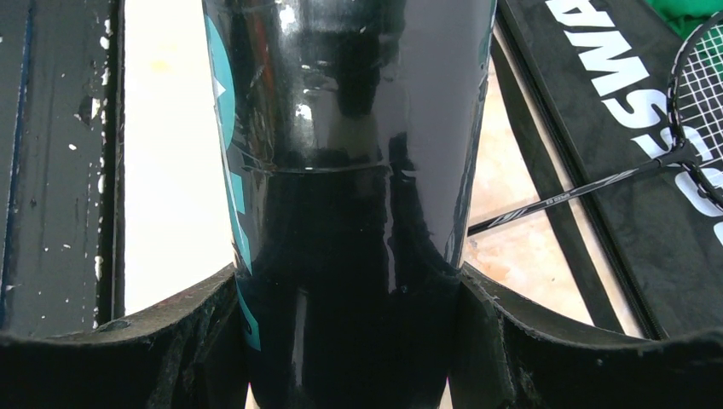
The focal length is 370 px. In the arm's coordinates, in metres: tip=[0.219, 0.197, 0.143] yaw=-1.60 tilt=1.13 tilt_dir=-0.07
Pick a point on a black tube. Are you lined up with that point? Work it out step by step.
Black tube: pixel (349, 77)
Spot straight below the gripper: (352, 257)
Error right in the picture: about -0.008 m
Error up in the picture: about 0.018 m
Picture right, in the arm's axes = (cos(yaw), sin(yaw)) = (cos(-1.60), sin(-1.60)) = (-0.029, -1.000)
Picture up, in the arm's axes = (-sin(yaw), cos(yaw)) = (1.000, -0.029)
Move = error right * picture right + error up * picture up = -0.008 * (-0.029, -1.000) + 0.018 * (1.000, -0.029) = (0.018, 0.007) m
Goal = tip + move = (0.219, 0.197) + (0.018, 0.007) = (0.237, 0.204) m
Distance to move = sqrt(0.018^2 + 0.007^2) = 0.019 m
Lined up (within 0.02 m)? 0.019 < 0.02, so yes
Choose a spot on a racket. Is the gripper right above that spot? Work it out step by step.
Racket: pixel (694, 95)
Spot straight below the gripper: (352, 257)
Error right in the picture: about 0.299 m
Error up in the picture: about 0.154 m
Picture right, in the arm's axes = (cos(yaw), sin(yaw)) = (cos(-1.60), sin(-1.60)) = (-0.029, -1.000)
Picture up, in the arm's axes = (-sin(yaw), cos(yaw)) = (1.000, -0.029)
Move = error right * picture right + error up * picture up = 0.299 * (-0.029, -1.000) + 0.154 * (1.000, -0.029) = (0.145, -0.303) m
Goal = tip + move = (0.219, 0.197) + (0.145, -0.303) = (0.364, -0.106) m
Distance to move = sqrt(0.145^2 + (-0.303)^2) = 0.336 m
Lined up (within 0.02 m)? 0.336 >= 0.02, so no
